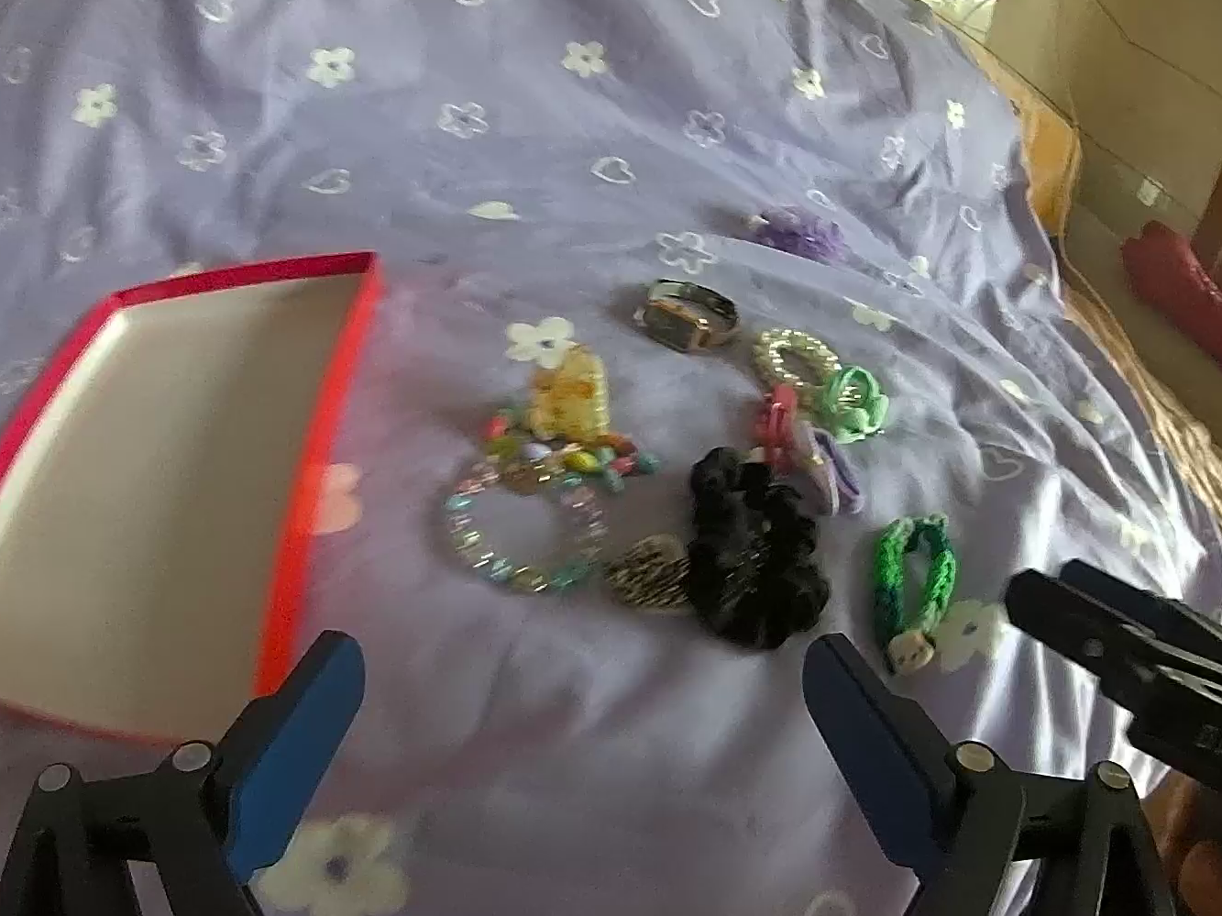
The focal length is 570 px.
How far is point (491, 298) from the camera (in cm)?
31.8
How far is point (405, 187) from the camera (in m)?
0.38
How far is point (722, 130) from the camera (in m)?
0.49
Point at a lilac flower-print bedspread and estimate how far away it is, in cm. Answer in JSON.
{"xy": [519, 108], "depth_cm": 44.4}
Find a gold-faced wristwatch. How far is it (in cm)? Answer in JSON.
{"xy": [688, 314], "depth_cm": 30.6}
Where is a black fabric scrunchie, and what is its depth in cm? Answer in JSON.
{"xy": [753, 553], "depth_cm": 20.3}
